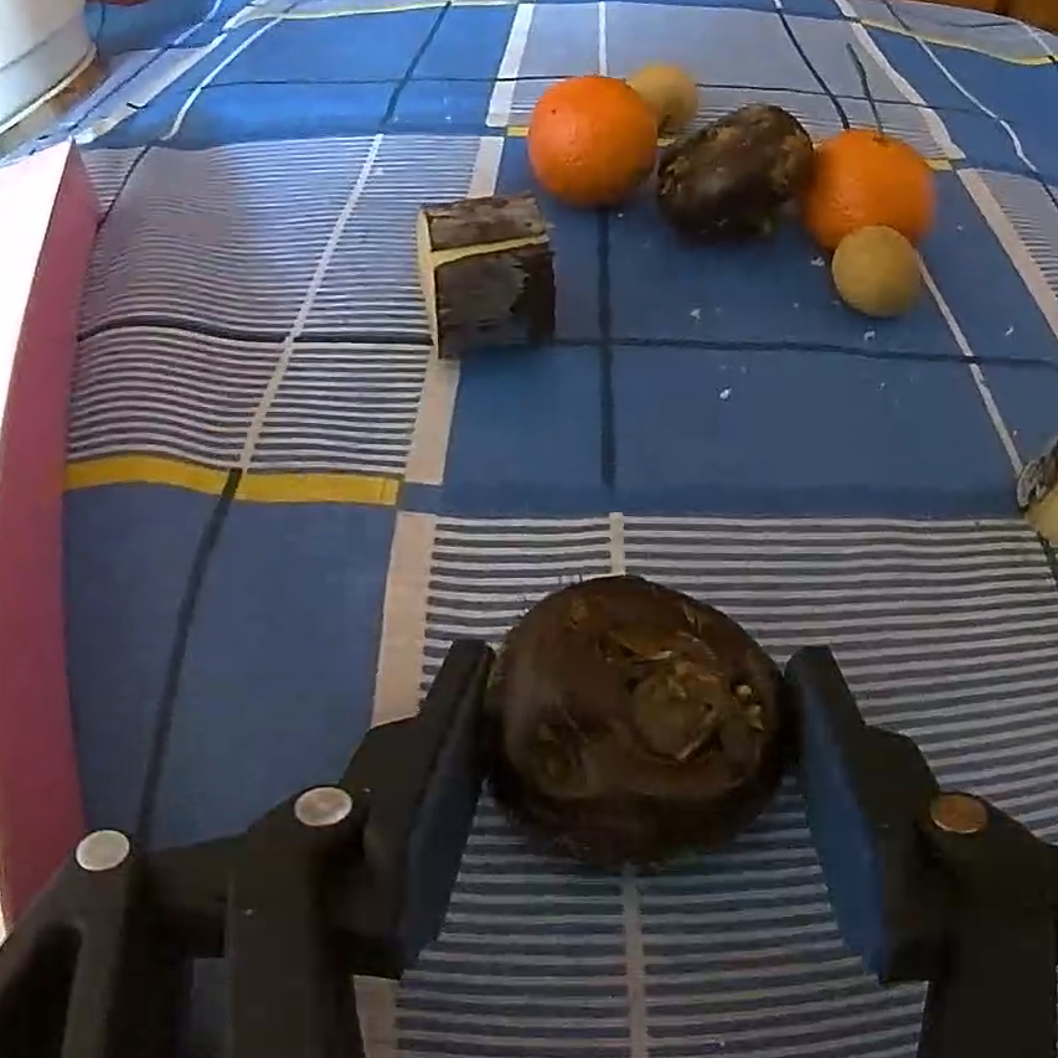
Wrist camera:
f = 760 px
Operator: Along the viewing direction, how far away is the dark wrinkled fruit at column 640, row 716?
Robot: 9.8 cm.
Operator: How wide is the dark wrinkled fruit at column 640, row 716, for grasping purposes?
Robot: 4.2 cm.
